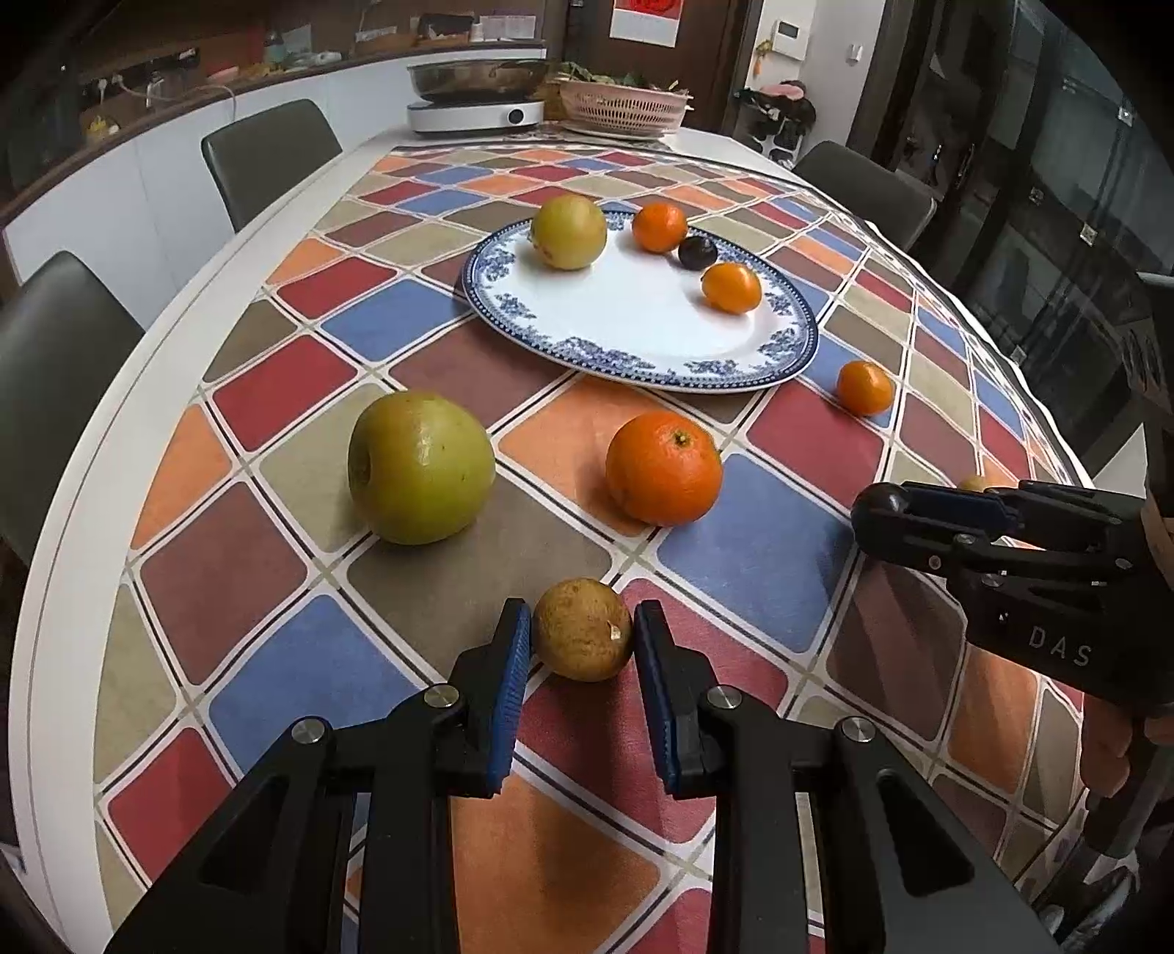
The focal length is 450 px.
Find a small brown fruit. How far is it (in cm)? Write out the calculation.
Pixel: (582, 628)
Endpoints: (582, 577), (582, 682)
Size in the image = 682 - 577 = 105 px
Real size ≈ 2.7 cm
Distance = focal length × real size / size in the image = 450 × 2.7 / 105 = 11.6 cm
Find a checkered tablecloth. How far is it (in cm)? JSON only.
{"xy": [756, 544], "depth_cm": 16.1}
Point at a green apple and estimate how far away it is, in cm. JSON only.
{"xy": [420, 467], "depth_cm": 11.7}
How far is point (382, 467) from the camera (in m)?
0.116
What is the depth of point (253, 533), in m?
0.140
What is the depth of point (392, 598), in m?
0.135
